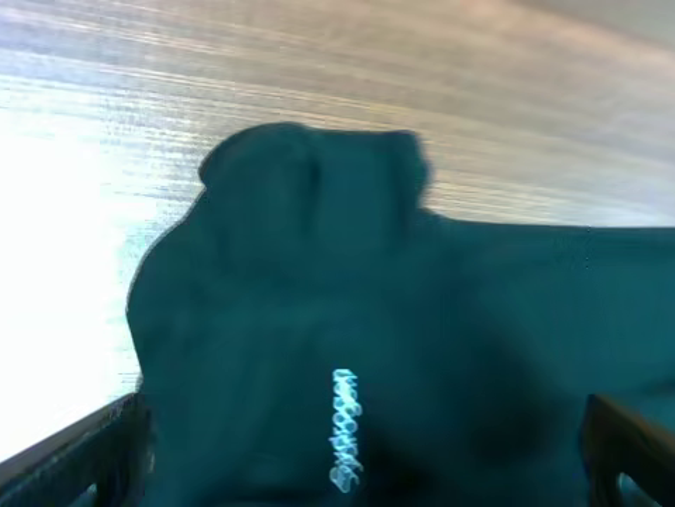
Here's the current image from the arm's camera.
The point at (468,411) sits 27.3 centimetres from the camera.
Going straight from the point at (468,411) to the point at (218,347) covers 15.3 centimetres.
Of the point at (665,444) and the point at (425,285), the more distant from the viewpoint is the point at (425,285).
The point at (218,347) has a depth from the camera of 23.8 centimetres.
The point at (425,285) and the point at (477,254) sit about 4.1 centimetres from each other.
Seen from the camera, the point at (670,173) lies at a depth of 33.2 centimetres.
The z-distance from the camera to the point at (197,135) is 26.0 centimetres.
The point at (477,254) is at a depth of 28.4 centimetres.
